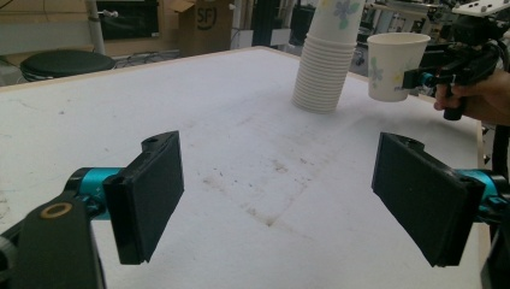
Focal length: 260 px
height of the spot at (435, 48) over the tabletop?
around 0.108 metres

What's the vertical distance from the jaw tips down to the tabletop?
around 0.095 metres

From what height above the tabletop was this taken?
around 0.160 metres

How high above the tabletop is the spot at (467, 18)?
around 0.153 metres

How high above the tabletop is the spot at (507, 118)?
around 0.042 metres

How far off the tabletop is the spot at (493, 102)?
around 0.060 metres

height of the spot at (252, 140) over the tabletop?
around 0.000 metres

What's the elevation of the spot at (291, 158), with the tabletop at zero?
around 0.000 metres

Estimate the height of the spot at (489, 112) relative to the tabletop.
around 0.042 metres

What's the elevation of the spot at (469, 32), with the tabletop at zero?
around 0.138 metres

